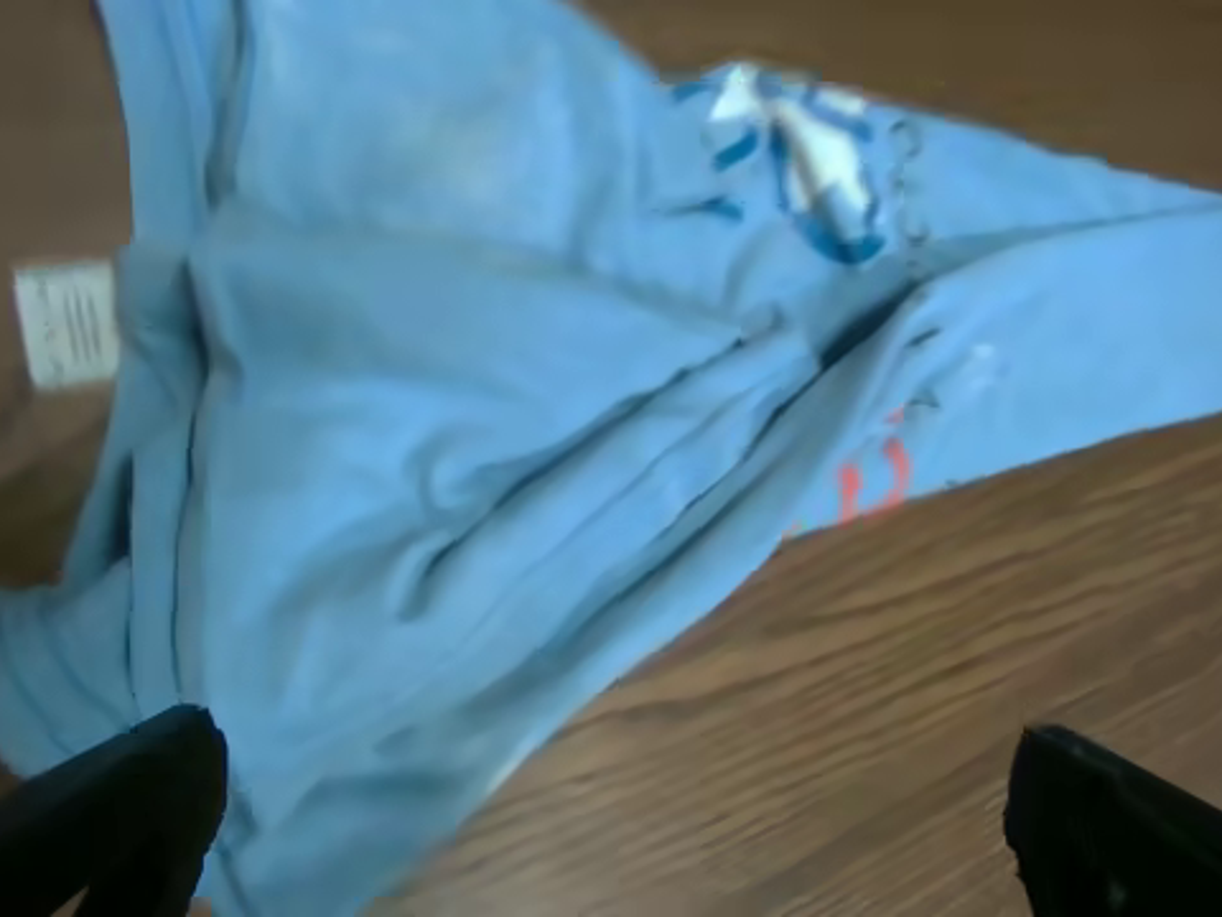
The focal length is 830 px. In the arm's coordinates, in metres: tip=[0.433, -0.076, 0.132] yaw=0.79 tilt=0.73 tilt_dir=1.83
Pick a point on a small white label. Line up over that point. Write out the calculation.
Small white label: pixel (67, 324)
Spot straight below the gripper: (435, 672)
Offset right in the image ≈ -0.082 m
Offset up in the image ≈ 0.077 m
Image right, in the arm's axes = (cos(yaw), sin(yaw)) = (cos(0.79), sin(0.79)) = (0.704, 0.710)
Image up, in the arm's axes = (-sin(yaw), cos(yaw)) = (-0.710, 0.704)
Move = offset right × image right + offset up × image up = -0.082 × (0.704, 0.710) + 0.077 × (-0.710, 0.704) = (-0.112, -0.004) m
New position = tip + move = (0.433, -0.076) + (-0.112, -0.004) = (0.321, -0.080) m
Length of the move = √((-0.112)² + (-0.004)²) = 0.112 m
Already lined up (within 0.02 m)? 0.112 ≥ 0.02, so no
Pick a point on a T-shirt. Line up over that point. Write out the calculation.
T-shirt: pixel (439, 459)
Spot straight below the gripper: (435, 672)
Offset right in the image ≈ 0.000 m
Offset up in the image ≈ 0.048 m
Image right, in the arm's axes = (cos(yaw), sin(yaw)) = (cos(0.79), sin(0.79)) = (0.704, 0.710)
Image up, in the arm's axes = (-sin(yaw), cos(yaw)) = (-0.710, 0.704)
Move = offset right × image right + offset up × image up = 0.000 × (0.704, 0.710) + 0.048 × (-0.710, 0.704) = (-0.034, 0.034) m
New position = tip + move = (0.433, -0.076) + (-0.034, 0.034) = (0.399, -0.042) m
Length of the move = √((-0.034)² + 0.034²) = 0.048 m
Already lined up (within 0.02 m)? 0.048 ≥ 0.02, so no
